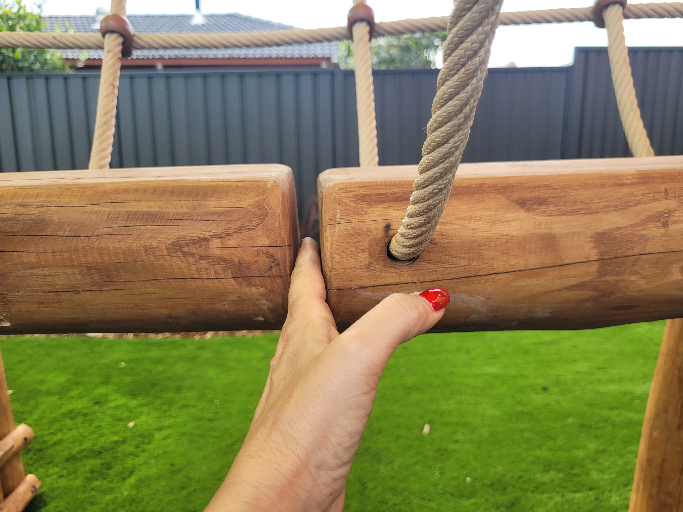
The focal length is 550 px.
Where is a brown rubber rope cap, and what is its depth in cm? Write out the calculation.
Location: (119, 29)
Edges: (107, 16), (132, 52)
Size in pixels = √((132 - 107)² + (52 - 16)²) = 44 px
Real size ≈ 4.3 cm
Distance from the camera = focal length · real size / size in pixels = 550 · 4.3 / 44 = 53.8 cm
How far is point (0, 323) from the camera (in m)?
0.364
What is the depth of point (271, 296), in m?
0.360
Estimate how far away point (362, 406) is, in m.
0.319
